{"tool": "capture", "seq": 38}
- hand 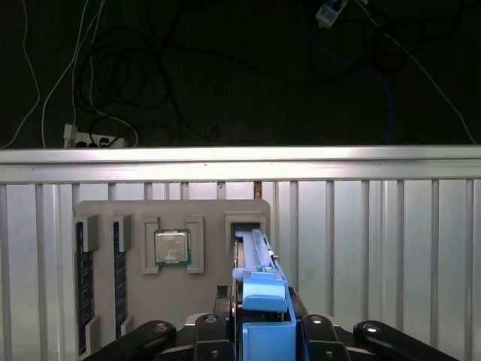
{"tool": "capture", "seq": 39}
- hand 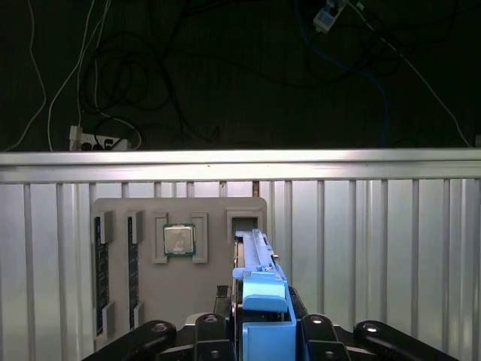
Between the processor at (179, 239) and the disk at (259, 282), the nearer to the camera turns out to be the disk.
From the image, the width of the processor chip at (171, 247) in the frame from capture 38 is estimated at 1.4 in.
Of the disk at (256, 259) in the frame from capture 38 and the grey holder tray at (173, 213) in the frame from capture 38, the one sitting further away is the grey holder tray.
